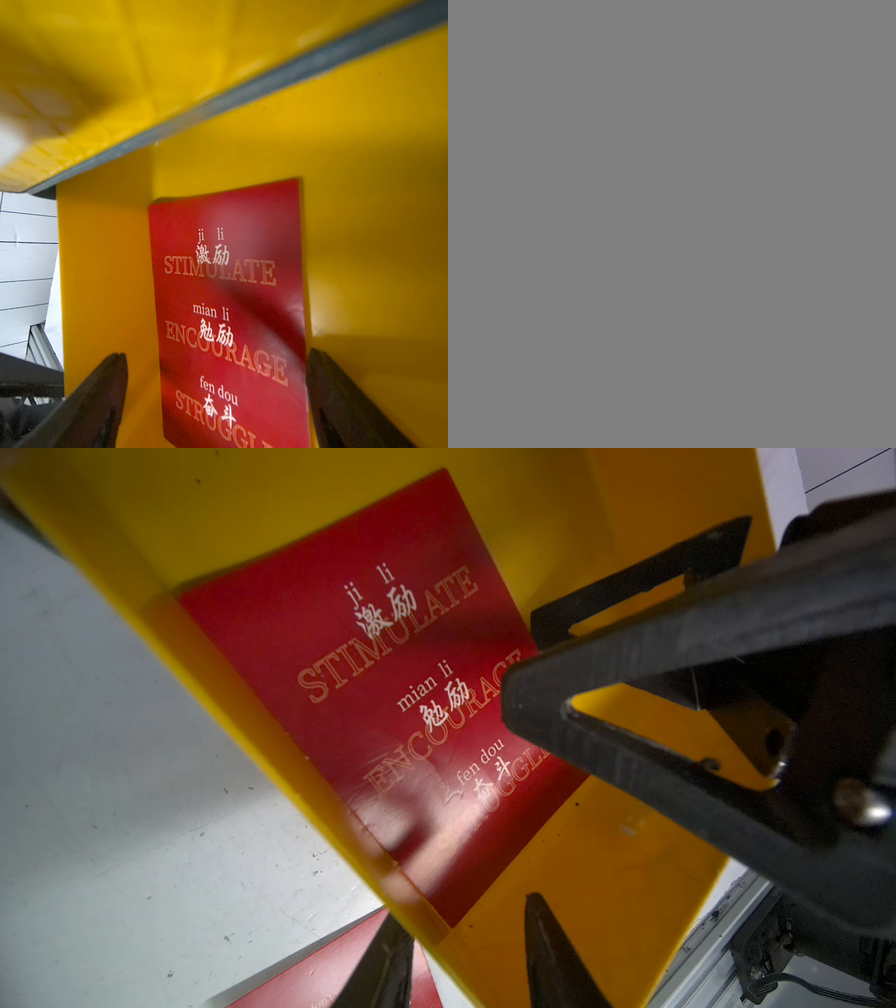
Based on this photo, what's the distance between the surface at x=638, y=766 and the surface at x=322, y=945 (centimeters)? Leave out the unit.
18.5

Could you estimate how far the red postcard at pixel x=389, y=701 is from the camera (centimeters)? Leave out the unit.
10.9

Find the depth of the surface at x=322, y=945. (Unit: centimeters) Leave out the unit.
17.0

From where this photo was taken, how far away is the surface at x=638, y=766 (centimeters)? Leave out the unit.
6.8

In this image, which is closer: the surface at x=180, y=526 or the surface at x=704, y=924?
surface at x=180, y=526

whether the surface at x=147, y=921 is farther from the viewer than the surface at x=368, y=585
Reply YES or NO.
YES

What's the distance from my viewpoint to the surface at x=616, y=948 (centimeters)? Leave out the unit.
10.8

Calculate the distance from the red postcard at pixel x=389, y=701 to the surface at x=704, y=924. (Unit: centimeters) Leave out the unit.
38.6

